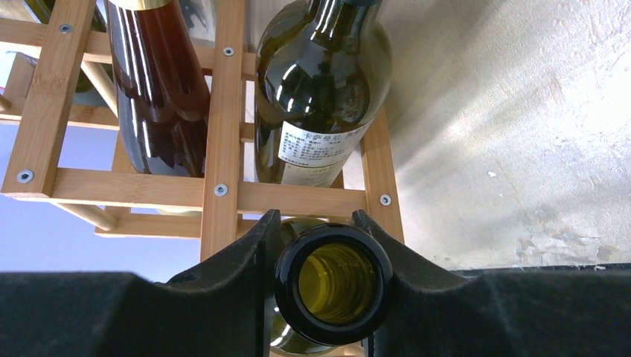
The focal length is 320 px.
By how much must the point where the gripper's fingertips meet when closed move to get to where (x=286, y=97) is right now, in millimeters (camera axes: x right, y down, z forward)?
(-16, -58, 10)

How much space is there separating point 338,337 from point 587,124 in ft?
0.603

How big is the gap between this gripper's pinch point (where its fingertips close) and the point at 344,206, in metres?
0.063

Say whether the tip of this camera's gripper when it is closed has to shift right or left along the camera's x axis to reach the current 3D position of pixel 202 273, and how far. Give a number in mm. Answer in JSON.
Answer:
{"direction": "left", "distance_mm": 27}

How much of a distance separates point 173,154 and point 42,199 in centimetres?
7.6

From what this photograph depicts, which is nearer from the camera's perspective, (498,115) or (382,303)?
(382,303)

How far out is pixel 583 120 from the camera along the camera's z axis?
0.577ft

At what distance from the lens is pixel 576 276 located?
0.114ft

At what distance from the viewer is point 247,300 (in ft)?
0.242

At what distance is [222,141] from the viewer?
0.673 ft

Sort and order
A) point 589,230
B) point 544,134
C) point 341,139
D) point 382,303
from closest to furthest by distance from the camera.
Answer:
point 382,303, point 341,139, point 544,134, point 589,230

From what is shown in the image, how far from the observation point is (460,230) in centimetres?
32.4

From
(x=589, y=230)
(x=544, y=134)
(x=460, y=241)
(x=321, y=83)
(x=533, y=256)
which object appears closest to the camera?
(x=321, y=83)

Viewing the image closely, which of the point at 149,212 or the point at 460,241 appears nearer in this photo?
the point at 149,212

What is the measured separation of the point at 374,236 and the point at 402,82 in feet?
0.577

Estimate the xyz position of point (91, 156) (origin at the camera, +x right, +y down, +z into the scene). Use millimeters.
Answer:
(-538, -64, 748)

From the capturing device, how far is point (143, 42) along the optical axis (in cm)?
15.0

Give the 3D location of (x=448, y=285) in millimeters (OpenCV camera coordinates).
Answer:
(27, 21, 68)

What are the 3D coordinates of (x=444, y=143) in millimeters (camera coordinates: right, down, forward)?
(99, -33, 260)

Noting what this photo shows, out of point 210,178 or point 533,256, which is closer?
point 210,178

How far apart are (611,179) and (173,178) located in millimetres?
262

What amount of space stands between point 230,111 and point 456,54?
0.489 feet

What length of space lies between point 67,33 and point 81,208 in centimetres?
11.3

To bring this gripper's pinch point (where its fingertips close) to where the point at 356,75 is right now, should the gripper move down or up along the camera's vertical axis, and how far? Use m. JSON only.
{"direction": "up", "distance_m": 0.066}

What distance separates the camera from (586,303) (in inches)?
1.28

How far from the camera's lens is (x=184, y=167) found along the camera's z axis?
22.7 centimetres

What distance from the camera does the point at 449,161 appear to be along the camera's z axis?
0.270 meters
